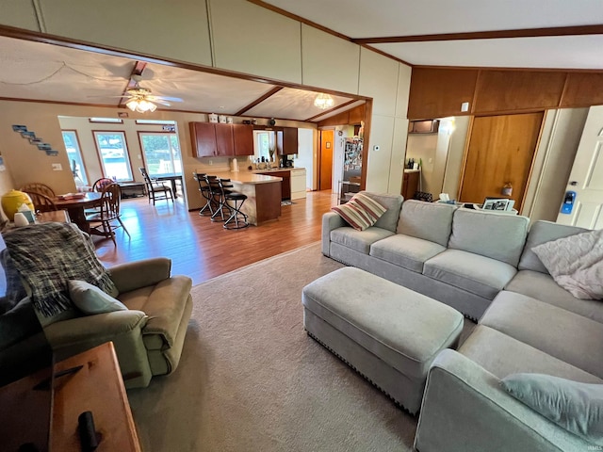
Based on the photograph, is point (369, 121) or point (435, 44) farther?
point (369, 121)

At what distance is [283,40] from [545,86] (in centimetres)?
385

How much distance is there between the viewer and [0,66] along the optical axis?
3021mm

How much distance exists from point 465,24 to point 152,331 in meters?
4.11

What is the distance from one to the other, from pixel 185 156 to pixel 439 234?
18.1 feet

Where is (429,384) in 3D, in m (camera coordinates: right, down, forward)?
(0.56, 0.69, 1.09)

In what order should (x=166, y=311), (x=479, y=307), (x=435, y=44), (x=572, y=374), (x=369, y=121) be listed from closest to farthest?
1. (x=572, y=374)
2. (x=166, y=311)
3. (x=479, y=307)
4. (x=435, y=44)
5. (x=369, y=121)

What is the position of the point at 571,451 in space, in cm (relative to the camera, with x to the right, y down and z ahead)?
(85, 71, 78)

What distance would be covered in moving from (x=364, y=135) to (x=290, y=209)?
7.84 feet

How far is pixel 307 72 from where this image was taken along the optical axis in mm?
3291

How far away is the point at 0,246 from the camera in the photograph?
1.05 m

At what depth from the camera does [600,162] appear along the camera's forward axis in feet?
10.3

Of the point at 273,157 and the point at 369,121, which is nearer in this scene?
the point at 369,121

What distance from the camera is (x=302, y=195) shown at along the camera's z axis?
24.3ft

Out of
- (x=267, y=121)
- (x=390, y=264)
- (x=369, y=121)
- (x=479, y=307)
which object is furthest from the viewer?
(x=267, y=121)

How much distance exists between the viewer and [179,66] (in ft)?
7.87

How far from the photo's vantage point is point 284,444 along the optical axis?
129cm

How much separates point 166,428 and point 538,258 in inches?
114

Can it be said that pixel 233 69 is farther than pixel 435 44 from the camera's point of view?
No

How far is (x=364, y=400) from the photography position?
59.2 inches

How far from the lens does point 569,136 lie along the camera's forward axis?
357cm

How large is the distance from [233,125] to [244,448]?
6.19m

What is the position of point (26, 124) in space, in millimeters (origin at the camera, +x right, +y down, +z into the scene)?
(-4876, -1798, 4438)
